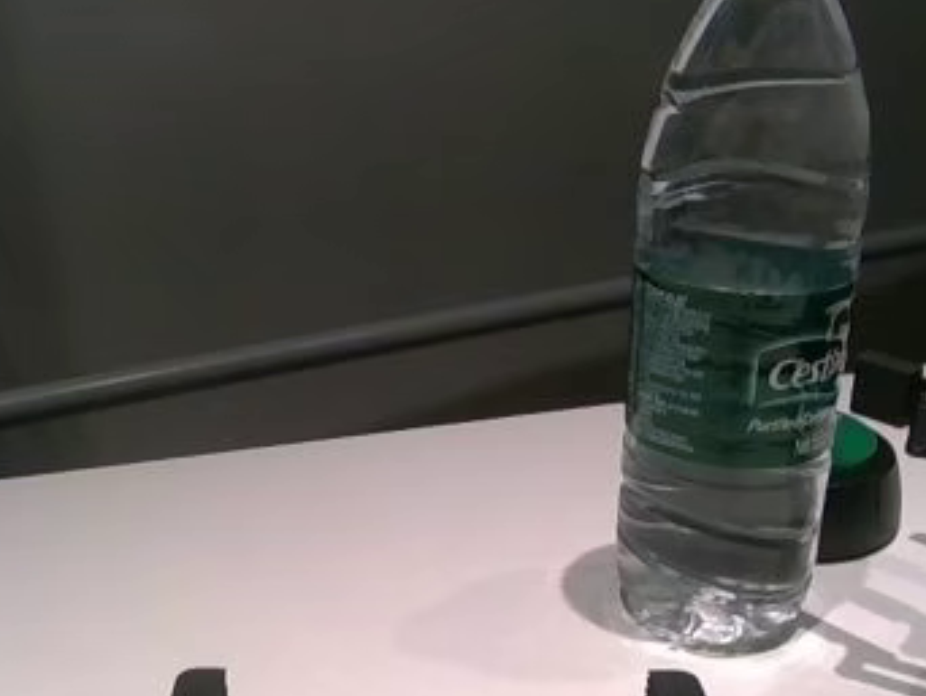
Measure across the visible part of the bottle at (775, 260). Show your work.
Actual span ≈ 5.9 cm
Edge pixels: (636, 250), (857, 267)
Span in pixels = sqrt((857 - 636)^2 + (267 - 250)^2) = 222 px
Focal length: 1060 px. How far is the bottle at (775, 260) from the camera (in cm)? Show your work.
Distance = focal length * actual span / span in pixels = 1060 * 5.9 / 222 = 28.2 cm
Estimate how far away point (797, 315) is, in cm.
28.2
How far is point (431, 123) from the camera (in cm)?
92.4
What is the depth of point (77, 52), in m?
0.81
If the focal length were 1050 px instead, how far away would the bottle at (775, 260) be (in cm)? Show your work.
Distance = focal length * actual span / span in pixels = 1050 * 5.9 / 222 = 27.9 cm
